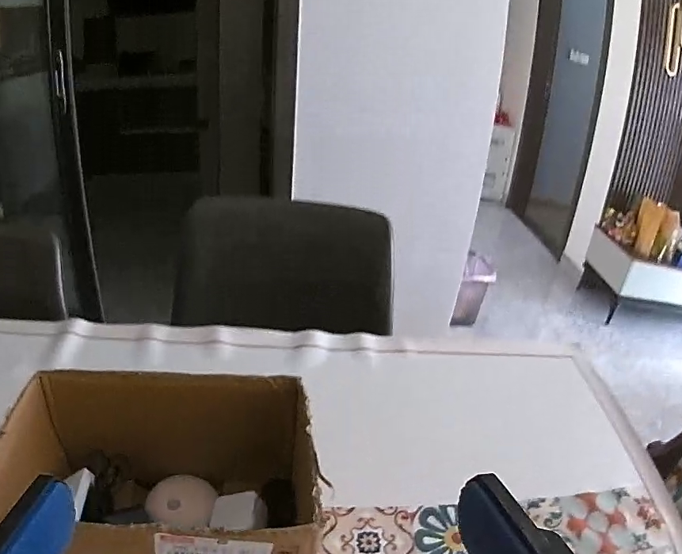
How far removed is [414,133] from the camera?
4.724 feet

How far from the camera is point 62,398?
1.217 feet

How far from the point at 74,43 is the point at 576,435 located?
3.794 meters

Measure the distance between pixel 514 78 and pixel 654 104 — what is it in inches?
56.89

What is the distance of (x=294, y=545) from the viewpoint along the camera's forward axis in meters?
0.274

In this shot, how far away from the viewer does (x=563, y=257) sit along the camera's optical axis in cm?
291.2

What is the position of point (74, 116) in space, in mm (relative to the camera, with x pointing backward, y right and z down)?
(-1392, -854, -567)

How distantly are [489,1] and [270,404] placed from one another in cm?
136.5

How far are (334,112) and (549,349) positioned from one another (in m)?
0.940

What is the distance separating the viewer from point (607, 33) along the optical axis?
2.274m

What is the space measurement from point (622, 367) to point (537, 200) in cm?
200.2

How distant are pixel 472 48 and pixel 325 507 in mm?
1330

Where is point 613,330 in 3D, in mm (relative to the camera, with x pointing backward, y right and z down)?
(-2338, 1484, 237)

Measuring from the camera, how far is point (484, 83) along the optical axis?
1.376 m

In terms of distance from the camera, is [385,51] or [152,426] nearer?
[152,426]

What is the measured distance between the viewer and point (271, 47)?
1.371 m

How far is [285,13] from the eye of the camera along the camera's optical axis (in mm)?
1221

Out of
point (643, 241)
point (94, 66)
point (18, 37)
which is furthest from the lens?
point (94, 66)

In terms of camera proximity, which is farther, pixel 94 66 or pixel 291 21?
pixel 94 66

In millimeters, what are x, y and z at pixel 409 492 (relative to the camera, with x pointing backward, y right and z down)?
(-483, 79, 226)

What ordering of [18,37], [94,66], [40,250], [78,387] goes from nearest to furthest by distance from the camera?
[78,387], [40,250], [18,37], [94,66]

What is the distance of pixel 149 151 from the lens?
3.310m

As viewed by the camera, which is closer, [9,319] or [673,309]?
[9,319]
